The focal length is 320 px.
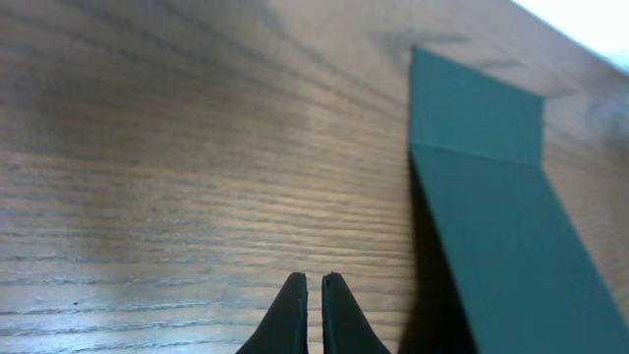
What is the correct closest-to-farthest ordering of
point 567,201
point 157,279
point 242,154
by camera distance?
point 157,279, point 242,154, point 567,201

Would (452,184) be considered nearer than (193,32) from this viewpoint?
No

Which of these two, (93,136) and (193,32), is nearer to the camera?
(93,136)

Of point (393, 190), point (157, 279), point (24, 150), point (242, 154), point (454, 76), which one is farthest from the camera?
point (454, 76)

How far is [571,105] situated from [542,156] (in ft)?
0.317

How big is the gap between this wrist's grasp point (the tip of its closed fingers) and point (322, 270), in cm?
11.9

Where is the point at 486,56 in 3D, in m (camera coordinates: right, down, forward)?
(0.162, -0.116, 0.303)

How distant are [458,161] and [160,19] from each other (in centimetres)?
23.6

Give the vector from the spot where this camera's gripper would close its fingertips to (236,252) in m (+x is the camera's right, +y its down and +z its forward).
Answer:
(-0.045, 0.009, 0.088)

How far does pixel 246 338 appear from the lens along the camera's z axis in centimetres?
18.5

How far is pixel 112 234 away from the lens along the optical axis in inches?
6.04

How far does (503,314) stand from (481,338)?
3.1 cm

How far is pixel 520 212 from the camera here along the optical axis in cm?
27.5

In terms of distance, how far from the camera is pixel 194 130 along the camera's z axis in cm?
17.3

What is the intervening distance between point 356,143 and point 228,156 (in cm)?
9.1

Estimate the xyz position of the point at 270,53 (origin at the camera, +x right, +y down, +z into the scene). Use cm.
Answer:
(-2.9, -7.6, 19.6)

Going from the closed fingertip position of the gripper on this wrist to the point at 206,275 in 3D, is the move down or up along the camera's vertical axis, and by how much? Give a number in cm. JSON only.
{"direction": "down", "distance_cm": 2.0}

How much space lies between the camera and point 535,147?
0.341 m

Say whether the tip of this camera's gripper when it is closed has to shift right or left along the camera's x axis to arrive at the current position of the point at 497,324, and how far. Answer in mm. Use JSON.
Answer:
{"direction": "right", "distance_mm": 115}

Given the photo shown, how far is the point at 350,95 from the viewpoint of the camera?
0.225 meters

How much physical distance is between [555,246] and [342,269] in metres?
0.201

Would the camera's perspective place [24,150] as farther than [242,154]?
No

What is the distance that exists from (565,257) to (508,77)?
17.9 centimetres

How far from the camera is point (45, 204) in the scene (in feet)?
0.463

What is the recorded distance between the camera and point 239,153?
0.607ft

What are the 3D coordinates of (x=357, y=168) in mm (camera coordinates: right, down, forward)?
(28, -6, 226)

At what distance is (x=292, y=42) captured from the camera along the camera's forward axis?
0.666ft
